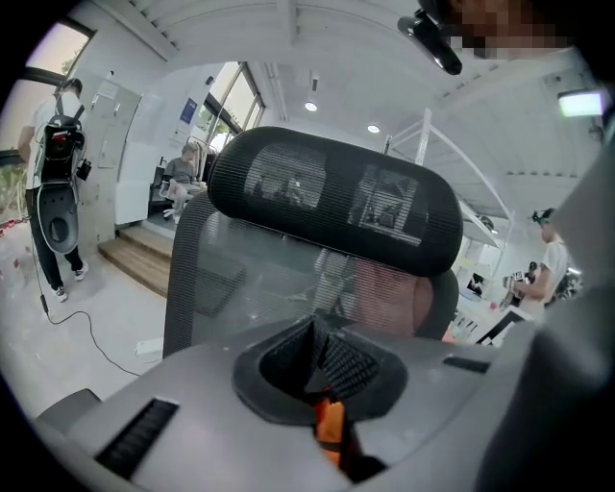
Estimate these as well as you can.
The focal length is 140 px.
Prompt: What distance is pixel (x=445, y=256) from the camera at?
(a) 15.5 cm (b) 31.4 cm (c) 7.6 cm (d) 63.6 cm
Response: (a)

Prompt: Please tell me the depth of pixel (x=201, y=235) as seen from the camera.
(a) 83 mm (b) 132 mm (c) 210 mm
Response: (c)

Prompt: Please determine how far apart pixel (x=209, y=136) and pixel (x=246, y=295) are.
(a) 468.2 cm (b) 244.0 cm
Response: (a)

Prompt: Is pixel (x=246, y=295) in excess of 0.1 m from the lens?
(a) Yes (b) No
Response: (a)

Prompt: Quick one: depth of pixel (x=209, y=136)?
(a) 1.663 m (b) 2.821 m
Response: (b)

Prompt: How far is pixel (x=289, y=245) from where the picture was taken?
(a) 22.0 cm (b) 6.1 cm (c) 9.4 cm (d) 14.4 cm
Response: (a)

